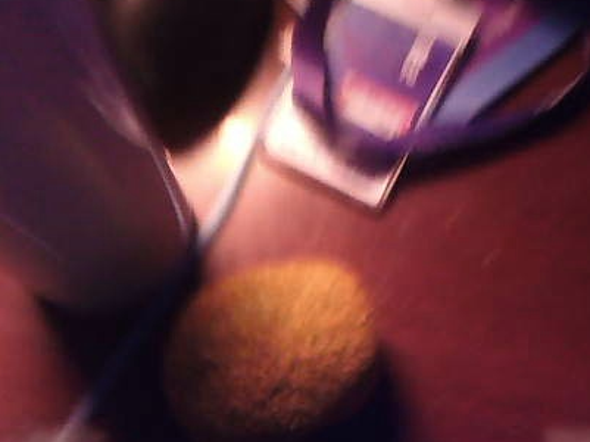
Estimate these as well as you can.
Query: If a detector's box slid from the bottle at (8,78) onto the kiwi at (274,351) by mistake, did it slide left or right?
Result: right
Query: With two side-by-side cameras at this spot, which would have the bigger pixel offset between views: the kiwi at (274,351) or the bottle at (8,78)?
Result: the bottle
Query: If the camera's far clipping plane were pulled steadily inward, which of the bottle at (8,78) or the kiwi at (274,351) would get clipped first?
Result: the kiwi
Query: If the gripper's lateral error is its position minus the bottle at (8,78)'s, with leftward positive in the camera view, is that error negative or positive?
Result: negative
